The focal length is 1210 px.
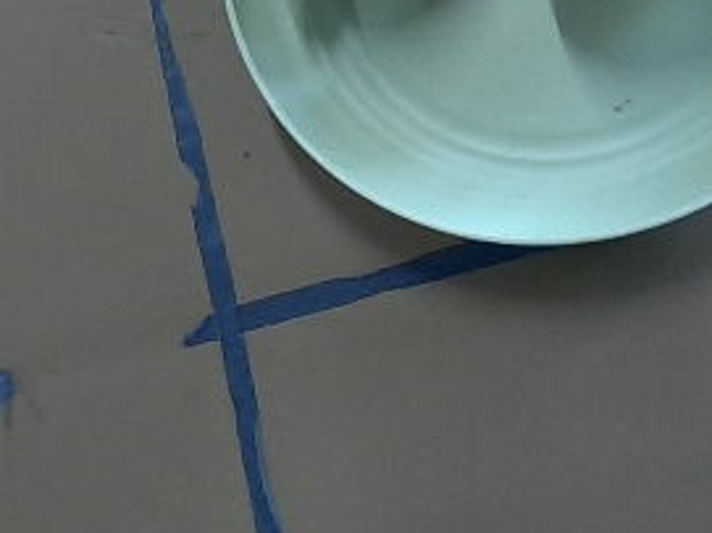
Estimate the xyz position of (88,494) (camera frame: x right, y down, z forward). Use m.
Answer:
(-0.098, 0.083, 0.458)

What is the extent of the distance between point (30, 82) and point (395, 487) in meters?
0.208

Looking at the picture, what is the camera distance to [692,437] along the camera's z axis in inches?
15.70

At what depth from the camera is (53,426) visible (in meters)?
0.463

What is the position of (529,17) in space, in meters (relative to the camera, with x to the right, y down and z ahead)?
(0.060, -0.086, 0.412)

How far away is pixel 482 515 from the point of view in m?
0.417

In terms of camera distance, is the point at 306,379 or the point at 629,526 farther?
the point at 306,379

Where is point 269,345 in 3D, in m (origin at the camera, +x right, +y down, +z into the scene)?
(-0.031, 0.028, 0.441)

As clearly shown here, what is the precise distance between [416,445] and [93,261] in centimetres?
14.0

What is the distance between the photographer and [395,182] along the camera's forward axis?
0.406m

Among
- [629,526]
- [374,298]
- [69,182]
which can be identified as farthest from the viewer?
[69,182]

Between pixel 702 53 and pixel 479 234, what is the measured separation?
9.7 cm

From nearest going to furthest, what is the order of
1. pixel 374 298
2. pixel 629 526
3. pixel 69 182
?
pixel 629 526 < pixel 374 298 < pixel 69 182

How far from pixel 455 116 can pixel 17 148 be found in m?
0.175

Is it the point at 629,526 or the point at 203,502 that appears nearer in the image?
the point at 629,526

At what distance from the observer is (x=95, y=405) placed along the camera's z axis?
45.9cm

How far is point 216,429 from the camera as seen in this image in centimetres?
44.5

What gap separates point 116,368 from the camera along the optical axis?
0.457 meters

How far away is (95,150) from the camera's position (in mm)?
462

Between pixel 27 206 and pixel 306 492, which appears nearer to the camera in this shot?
pixel 306 492

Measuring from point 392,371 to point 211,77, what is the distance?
0.128 m

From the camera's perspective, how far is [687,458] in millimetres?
399

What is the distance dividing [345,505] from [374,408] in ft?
0.114
